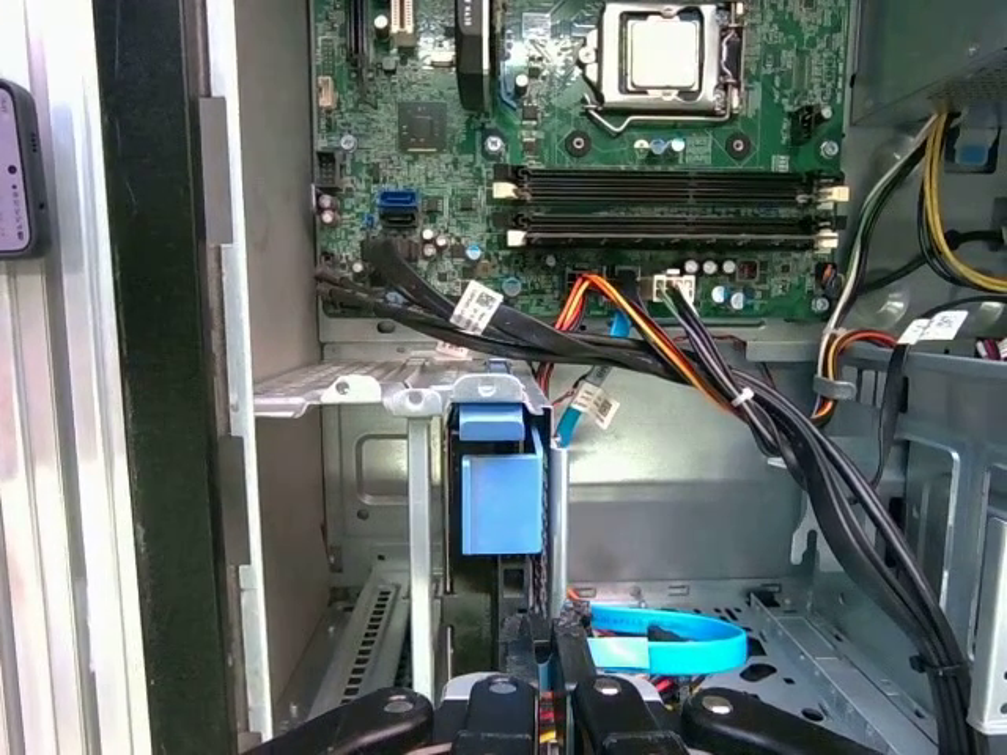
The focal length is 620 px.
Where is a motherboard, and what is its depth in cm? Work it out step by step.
Location: (537, 142)
Endpoints: (315, 160), (839, 160)
Apparent size = 839 − 315 = 524 px
Physical size ≈ 24.1 cm
Distance from the camera = focal length × physical size ÷ apparent size = 620 × 24.1 ÷ 524 = 28.5 cm
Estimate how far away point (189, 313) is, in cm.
13.6
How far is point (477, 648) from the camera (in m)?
0.172
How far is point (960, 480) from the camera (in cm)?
21.8
